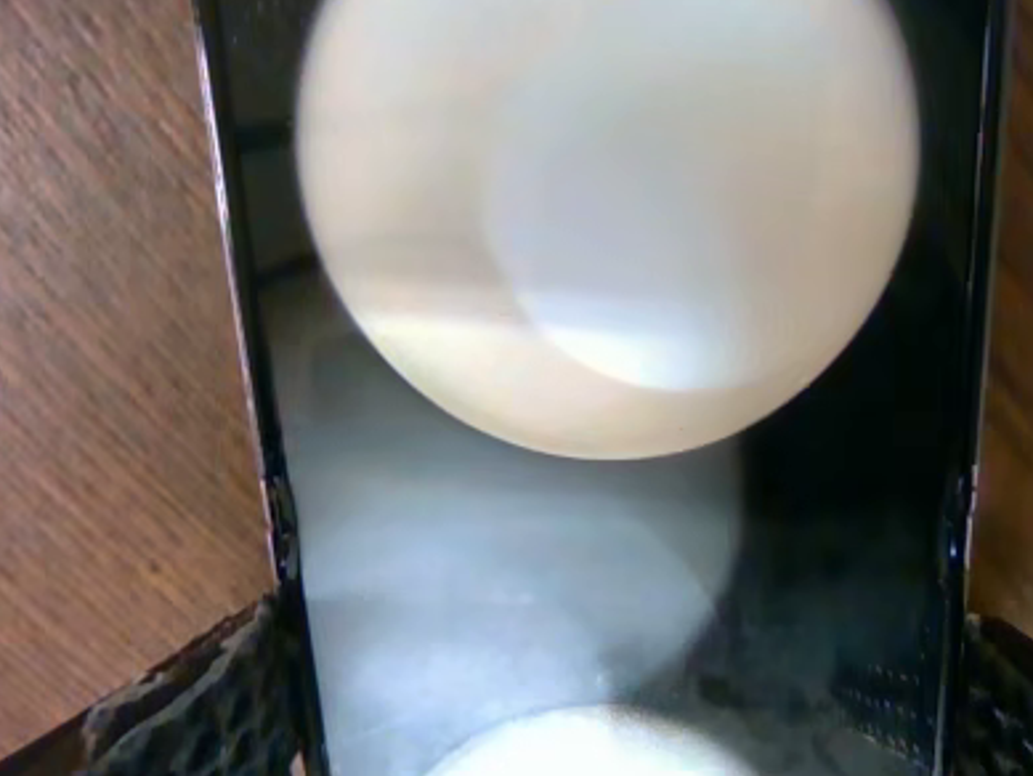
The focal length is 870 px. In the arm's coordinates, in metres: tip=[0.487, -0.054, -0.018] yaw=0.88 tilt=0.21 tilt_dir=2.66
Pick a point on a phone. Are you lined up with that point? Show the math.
Phone: at (689, 607)
Going straight down, the gripper lands at: (633, 662)
Gap right in the image ≈ 0.005 m
Gap up in the image ≈ 0.008 m
Image right, in the arm's axes = (cos(yaw), sin(yaw)) = (cos(0.88), sin(0.88)) = (0.637, 0.771)
Image up, in the arm's axes = (-sin(yaw), cos(yaw)) = (-0.771, 0.637)
Move = gap right × image right + gap up × image up = 0.005 × (0.637, 0.771) + 0.008 × (-0.771, 0.637) = (-0.003, 0.009) m
New position = tip + move = (0.487, -0.054) + (-0.003, 0.009) = (0.484, -0.045) m
Length of the move = √((-0.003)² + 0.009²) = 0.009 m
Lined up (within 0.02 m)? 0.009 < 0.02, so yes
